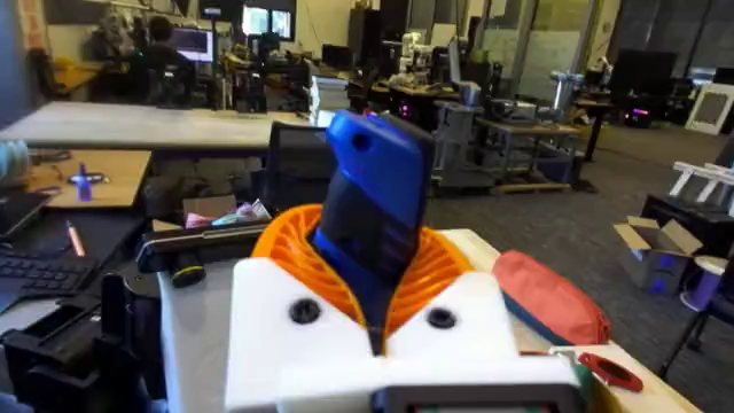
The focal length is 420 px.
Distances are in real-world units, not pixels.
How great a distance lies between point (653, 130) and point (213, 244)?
7.55m

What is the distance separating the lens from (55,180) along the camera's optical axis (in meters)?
1.41

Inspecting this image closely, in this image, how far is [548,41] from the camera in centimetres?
555.8

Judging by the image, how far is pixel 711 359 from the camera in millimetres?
2189

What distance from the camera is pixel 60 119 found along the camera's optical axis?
7.045 feet

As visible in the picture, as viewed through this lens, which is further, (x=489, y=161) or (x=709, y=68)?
(x=709, y=68)

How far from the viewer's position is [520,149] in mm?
4736

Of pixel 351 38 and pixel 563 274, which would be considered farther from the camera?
pixel 351 38

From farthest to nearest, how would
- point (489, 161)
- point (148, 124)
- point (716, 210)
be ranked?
point (489, 161) → point (716, 210) → point (148, 124)

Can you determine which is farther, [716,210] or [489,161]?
[489,161]

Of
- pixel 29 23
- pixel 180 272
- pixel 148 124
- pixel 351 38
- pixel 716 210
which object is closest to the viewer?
pixel 180 272

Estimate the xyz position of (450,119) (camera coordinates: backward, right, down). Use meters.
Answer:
(-4.194, 0.780, -0.808)

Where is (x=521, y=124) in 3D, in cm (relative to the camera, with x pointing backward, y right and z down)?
(-441.7, 157.0, -80.3)

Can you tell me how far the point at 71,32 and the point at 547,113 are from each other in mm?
5194

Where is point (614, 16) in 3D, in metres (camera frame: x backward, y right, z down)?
(-5.784, 3.344, -2.545)

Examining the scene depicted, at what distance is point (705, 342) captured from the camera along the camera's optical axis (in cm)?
232.8

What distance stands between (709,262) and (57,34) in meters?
5.97

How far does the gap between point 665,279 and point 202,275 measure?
3311 mm

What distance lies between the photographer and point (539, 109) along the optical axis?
14.980ft

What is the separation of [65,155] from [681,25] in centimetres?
733.3

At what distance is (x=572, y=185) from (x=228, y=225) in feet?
17.71

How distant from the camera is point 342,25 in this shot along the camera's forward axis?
562.8 cm

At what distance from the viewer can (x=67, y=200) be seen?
1261 mm
